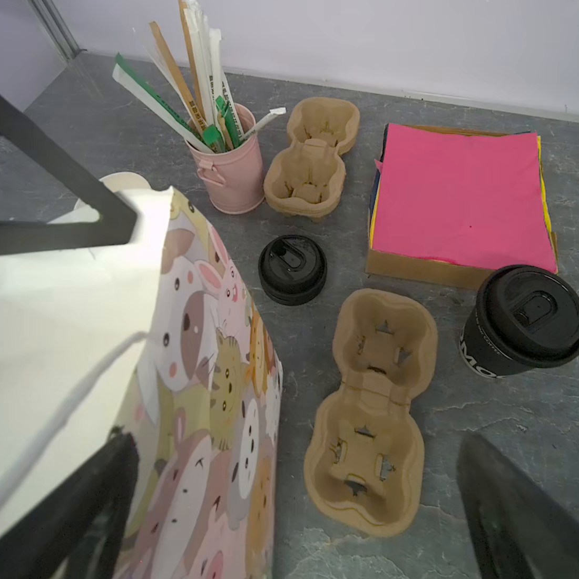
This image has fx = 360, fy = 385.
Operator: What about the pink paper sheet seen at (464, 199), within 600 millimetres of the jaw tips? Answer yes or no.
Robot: yes
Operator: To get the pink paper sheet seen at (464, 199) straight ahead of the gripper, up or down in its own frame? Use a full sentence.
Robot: In the end effector's frame, pointing straight at the pink paper sheet seen at (464, 199) requires the gripper to move down.
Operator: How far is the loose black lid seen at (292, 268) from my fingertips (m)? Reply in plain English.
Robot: Straight-line range from the fingertips to the loose black lid seen at (292, 268): 0.354 metres.
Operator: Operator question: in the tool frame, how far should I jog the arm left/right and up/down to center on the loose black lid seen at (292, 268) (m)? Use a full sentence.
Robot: The alignment correction needed for the loose black lid seen at (292, 268) in the gripper frame is 0.003 metres left and 0.126 metres down.
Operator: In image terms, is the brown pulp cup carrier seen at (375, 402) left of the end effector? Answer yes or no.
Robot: no
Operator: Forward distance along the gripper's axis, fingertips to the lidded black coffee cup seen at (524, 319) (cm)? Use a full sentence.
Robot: The axial distance from the jaws to the lidded black coffee cup seen at (524, 319) is 19.2 centimetres.
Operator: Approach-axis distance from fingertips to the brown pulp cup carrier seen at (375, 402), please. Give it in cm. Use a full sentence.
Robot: To be level with the brown pulp cup carrier seen at (375, 402), the gripper must still advance 19.6 centimetres.
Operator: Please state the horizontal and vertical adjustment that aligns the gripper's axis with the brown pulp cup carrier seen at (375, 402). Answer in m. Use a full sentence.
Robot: The in-plane displacement from the gripper axis to the brown pulp cup carrier seen at (375, 402) amounts to 0.081 metres right and 0.194 metres down.
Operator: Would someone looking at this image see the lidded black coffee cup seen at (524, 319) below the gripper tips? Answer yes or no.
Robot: No.
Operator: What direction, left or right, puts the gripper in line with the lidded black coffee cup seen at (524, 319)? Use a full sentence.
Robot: In the photo, the lidded black coffee cup seen at (524, 319) is found to the right of the gripper.
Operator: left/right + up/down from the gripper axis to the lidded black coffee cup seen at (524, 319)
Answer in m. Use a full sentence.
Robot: In the tool frame, pointing the fingers straight at the lidded black coffee cup seen at (524, 319) calls for a shift of 0.199 metres right and 0.097 metres down.
